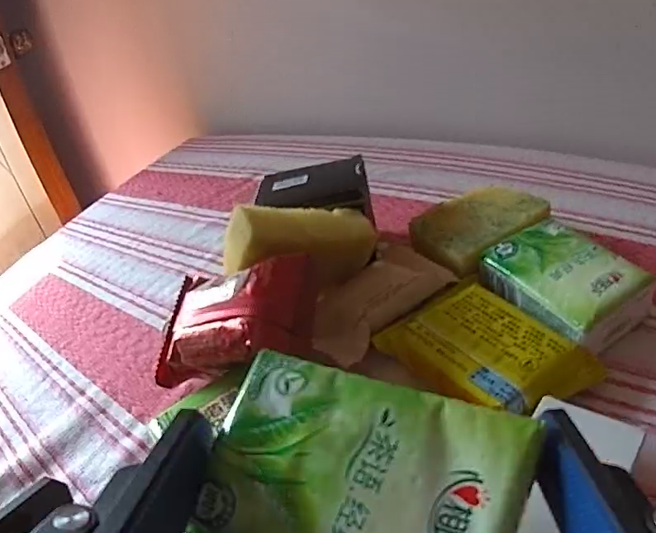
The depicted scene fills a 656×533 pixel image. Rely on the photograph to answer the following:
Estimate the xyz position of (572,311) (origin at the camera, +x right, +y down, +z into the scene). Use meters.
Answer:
(0.102, 0.019, 0.193)

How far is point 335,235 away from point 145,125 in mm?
542

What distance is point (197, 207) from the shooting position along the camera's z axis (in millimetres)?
441

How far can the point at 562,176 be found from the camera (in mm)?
328

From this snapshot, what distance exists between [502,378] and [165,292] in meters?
0.239

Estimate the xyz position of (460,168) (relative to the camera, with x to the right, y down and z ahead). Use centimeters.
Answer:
(10.0, -7.5, 37.2)

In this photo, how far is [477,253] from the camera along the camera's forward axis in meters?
0.246

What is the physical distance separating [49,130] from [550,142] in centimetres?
80.0

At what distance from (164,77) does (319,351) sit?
498 mm

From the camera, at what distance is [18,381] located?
30.3 centimetres

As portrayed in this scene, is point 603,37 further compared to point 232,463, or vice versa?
point 603,37

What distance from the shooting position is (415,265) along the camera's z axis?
0.255m

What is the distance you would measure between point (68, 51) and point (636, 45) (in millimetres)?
754

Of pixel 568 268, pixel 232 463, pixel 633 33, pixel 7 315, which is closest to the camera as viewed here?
pixel 232 463

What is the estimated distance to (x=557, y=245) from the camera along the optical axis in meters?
0.231

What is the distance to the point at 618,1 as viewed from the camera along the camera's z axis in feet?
0.858

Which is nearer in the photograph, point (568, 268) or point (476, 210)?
point (568, 268)

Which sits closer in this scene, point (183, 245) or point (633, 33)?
point (633, 33)

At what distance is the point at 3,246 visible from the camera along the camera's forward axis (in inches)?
31.95

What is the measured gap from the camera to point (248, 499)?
9.5 cm

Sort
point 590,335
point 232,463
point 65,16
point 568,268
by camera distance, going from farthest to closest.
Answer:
point 65,16
point 568,268
point 590,335
point 232,463

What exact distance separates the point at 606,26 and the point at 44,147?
0.736 metres

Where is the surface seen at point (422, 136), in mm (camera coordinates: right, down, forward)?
(82, -115, 433)
